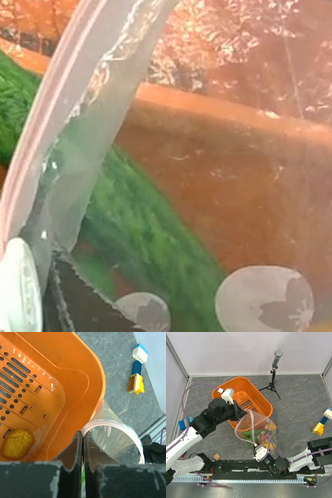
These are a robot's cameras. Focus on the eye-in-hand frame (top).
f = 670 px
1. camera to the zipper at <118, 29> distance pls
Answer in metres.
approx. 0.127 m
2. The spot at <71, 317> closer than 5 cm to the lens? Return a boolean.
false
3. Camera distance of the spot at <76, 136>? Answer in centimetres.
approx. 12.5 cm
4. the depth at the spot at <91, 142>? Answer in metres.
approx. 0.129 m
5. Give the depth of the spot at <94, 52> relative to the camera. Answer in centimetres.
approx. 12.4 cm
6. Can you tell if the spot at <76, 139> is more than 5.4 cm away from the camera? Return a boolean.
true
